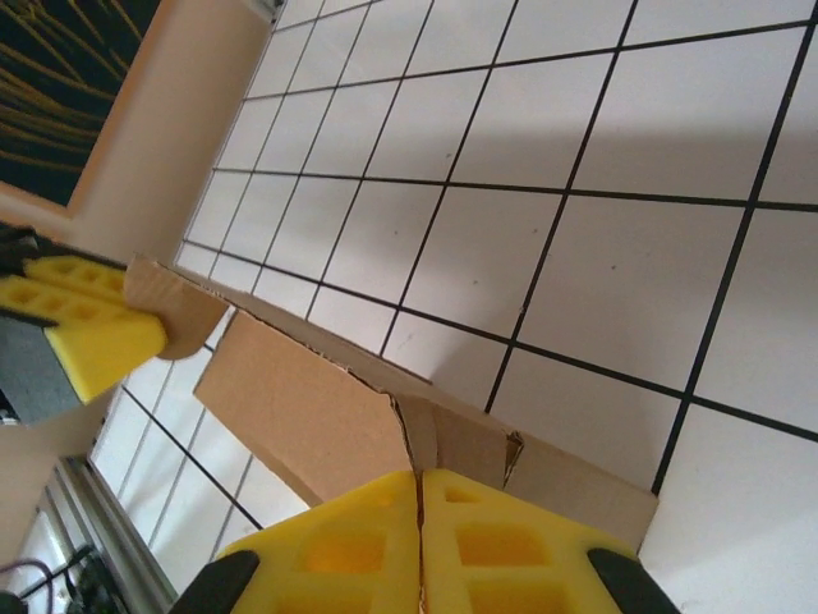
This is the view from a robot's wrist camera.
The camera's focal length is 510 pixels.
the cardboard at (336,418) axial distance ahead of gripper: 0.064 m
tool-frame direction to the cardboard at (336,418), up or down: down
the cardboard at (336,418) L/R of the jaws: left
